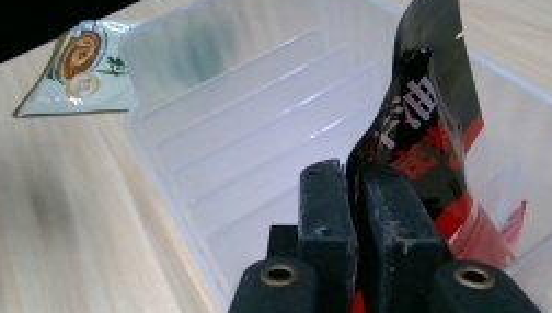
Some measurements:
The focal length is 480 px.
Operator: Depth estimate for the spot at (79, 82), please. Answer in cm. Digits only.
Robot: 41.7
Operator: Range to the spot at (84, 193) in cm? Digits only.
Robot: 33.2
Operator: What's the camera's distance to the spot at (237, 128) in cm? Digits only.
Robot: 25.9
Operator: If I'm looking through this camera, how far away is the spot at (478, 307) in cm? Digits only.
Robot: 6.1
